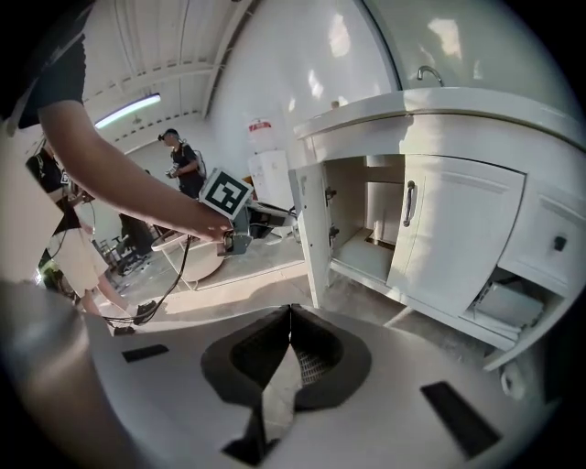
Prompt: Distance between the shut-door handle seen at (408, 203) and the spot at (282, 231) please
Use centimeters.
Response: 122.9 cm

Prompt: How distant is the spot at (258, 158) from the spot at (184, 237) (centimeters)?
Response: 89.6 cm

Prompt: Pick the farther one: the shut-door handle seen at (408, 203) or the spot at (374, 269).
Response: the spot at (374, 269)

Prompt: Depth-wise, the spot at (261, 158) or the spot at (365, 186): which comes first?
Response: the spot at (365, 186)

